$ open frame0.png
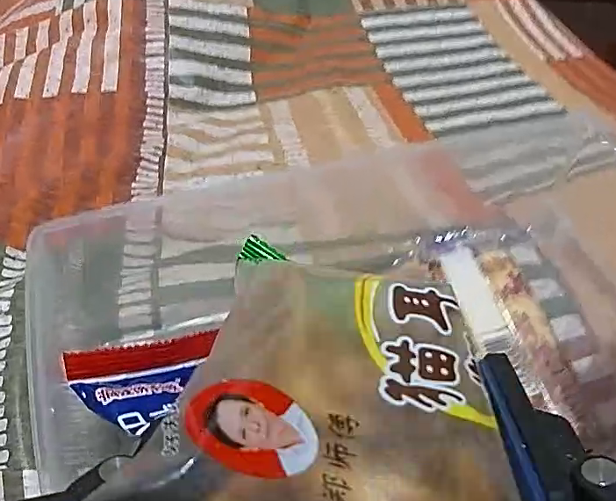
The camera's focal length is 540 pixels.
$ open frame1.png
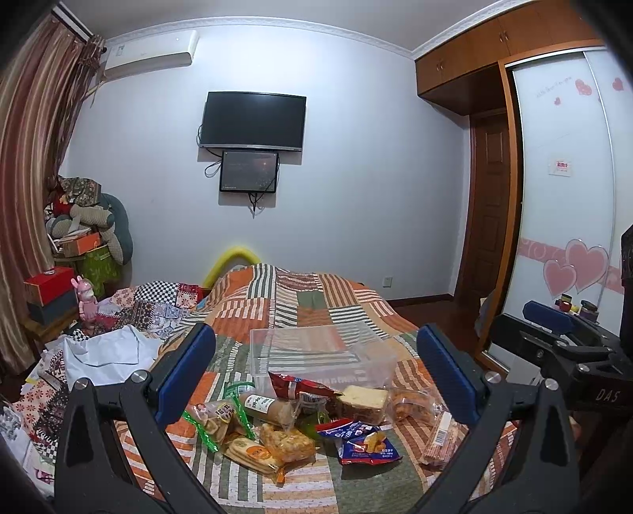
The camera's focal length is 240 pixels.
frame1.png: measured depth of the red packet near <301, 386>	29 centimeters
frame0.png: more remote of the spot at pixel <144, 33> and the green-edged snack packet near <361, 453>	the spot at pixel <144, 33>
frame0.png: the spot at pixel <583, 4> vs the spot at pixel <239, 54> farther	the spot at pixel <583, 4>
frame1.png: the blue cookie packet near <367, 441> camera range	22 centimeters
